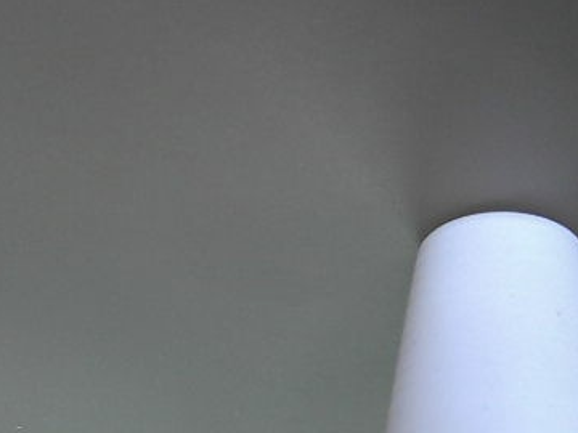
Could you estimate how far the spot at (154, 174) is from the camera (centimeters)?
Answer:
Approximately 26.2 centimeters.
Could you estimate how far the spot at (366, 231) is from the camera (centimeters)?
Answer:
Approximately 28.0 centimeters.
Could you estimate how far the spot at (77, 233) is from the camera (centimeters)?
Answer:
Approximately 30.3 centimeters.
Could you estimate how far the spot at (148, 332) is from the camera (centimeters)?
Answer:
Approximately 38.2 centimeters.
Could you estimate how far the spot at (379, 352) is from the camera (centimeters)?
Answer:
Approximately 37.3 centimeters.
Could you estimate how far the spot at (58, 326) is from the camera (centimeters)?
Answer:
Approximately 38.9 centimeters.
